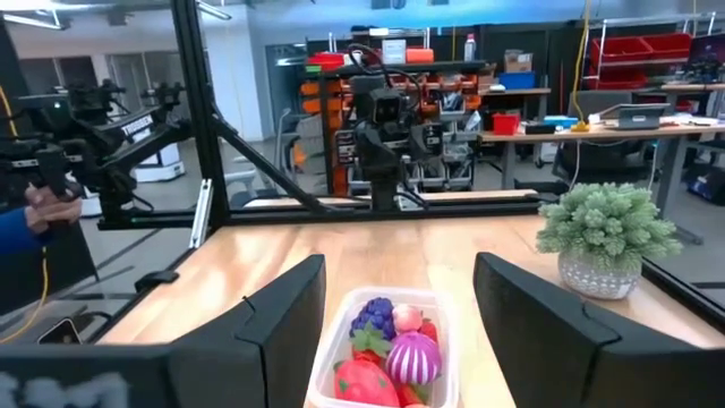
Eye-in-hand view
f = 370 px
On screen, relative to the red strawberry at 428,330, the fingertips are higher.
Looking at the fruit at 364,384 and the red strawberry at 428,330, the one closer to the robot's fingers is the fruit.
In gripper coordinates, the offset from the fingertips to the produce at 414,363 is 3 centimeters to the right, 19 centimeters down and 16 centimeters forward.
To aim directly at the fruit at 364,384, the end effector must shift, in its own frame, down.
